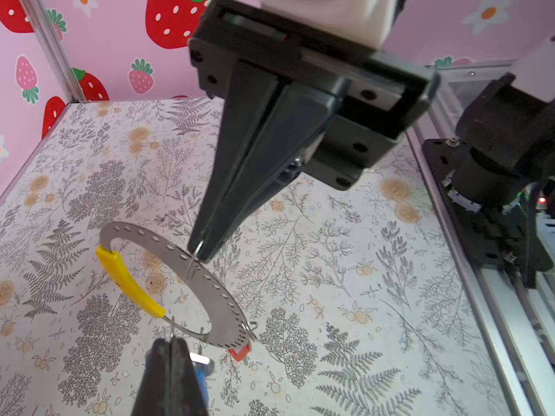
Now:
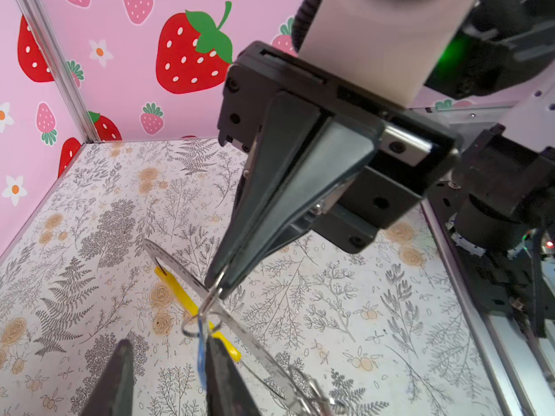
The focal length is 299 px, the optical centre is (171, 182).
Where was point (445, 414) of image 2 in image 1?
[436, 362]
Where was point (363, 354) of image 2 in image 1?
[358, 308]
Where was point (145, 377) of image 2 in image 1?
[140, 335]
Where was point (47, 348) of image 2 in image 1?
[37, 310]
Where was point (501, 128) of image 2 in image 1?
[511, 77]
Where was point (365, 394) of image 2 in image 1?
[359, 345]
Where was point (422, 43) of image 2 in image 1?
moved
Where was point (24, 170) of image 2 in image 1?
[4, 129]
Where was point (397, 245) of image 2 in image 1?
[393, 203]
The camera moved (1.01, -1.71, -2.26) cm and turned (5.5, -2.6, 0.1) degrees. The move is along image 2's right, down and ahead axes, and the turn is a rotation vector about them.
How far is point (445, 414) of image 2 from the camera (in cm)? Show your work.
Match in image 1: (436, 362)
Lens distortion: small, but non-square pixels can throw off triangulation
Depth by eye ≈ 29.2 cm
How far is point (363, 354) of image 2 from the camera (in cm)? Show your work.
Match in image 1: (358, 308)
Lens distortion: small, but non-square pixels can throw off triangulation
Depth by eye ≈ 34.1 cm
